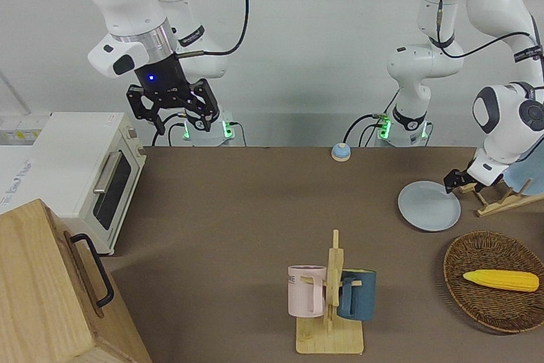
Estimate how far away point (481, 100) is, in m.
0.846
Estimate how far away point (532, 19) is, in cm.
83.0
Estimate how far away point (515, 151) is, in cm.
81.7
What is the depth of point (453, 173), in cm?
98.4
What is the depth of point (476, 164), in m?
0.880
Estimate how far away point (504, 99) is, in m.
0.808
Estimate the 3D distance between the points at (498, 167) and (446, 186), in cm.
16.5
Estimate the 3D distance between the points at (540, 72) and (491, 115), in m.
0.167
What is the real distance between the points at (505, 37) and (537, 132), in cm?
26.4
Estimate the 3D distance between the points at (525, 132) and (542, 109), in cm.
6.0
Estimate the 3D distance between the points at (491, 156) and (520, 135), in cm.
9.4
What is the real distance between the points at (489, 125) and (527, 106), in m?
0.086
